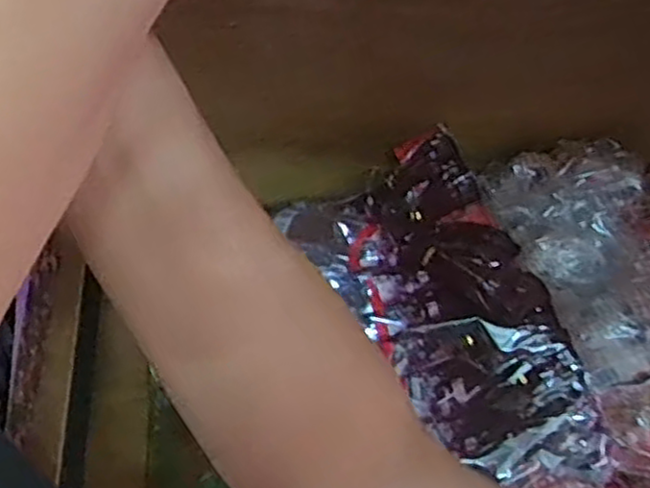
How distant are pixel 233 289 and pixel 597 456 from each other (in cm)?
44.7

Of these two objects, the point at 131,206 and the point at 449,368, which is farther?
the point at 449,368

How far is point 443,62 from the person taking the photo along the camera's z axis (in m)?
0.747

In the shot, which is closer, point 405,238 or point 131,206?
point 131,206

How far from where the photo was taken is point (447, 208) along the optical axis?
2.341 ft

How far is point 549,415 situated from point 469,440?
0.066 meters

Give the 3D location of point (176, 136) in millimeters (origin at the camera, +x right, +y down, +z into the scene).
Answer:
(-48, -35, 237)

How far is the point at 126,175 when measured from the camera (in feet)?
0.739

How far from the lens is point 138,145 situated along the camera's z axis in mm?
226

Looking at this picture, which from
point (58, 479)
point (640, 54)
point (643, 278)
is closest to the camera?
point (58, 479)

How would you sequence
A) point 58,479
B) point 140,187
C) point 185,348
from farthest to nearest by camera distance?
point 58,479
point 185,348
point 140,187

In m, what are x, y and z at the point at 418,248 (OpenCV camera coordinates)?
(0.082, 0.004, 0.647)

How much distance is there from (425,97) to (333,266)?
10.00 inches

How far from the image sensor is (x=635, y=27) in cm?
80.2

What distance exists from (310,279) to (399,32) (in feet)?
1.665

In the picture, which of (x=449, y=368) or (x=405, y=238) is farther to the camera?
(x=405, y=238)

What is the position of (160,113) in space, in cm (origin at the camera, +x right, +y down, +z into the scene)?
(-5.2, -4.1, 23.2)

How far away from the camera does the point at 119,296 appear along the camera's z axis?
0.828 feet

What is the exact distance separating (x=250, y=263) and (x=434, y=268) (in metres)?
0.397

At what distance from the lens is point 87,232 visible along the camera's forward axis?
0.789ft

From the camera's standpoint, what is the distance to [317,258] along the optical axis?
649 millimetres

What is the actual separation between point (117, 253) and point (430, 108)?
61.0 cm

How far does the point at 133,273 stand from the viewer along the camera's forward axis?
0.245m
